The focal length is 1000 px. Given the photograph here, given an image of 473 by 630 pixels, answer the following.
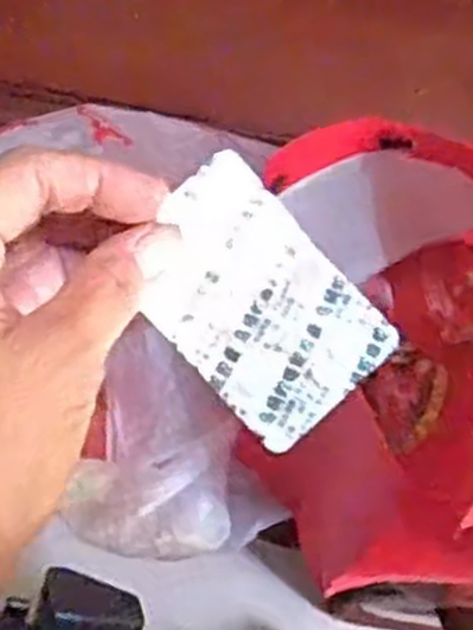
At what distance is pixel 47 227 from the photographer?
0.329 m

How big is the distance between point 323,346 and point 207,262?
0.047 m

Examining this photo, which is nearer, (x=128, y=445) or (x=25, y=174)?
(x=25, y=174)

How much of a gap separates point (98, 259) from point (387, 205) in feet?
1.017

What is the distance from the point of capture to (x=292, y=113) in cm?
70.9

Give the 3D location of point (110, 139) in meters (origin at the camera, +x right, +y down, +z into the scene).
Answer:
(-0.060, -0.083, 0.467)

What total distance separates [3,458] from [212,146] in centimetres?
29.4

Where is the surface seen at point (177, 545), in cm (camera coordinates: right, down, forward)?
(-3.4, 12.9, 57.2)

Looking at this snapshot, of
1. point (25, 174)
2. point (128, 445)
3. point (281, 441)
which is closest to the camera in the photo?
point (25, 174)

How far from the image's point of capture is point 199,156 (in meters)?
0.518

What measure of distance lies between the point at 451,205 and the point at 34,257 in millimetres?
300

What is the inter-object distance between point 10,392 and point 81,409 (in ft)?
0.080

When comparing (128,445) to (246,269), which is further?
(128,445)

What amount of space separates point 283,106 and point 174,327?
412 mm

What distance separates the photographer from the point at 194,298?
1.083ft

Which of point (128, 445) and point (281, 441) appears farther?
point (128, 445)

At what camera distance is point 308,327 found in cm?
33.4

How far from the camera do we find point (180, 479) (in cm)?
58.1

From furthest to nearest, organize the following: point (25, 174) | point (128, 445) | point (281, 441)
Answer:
1. point (128, 445)
2. point (281, 441)
3. point (25, 174)

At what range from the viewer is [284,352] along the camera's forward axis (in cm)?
33.4

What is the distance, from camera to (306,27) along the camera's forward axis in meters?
0.674

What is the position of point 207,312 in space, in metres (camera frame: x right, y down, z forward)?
(-0.010, -0.001, 0.333)

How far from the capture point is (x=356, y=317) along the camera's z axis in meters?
0.332
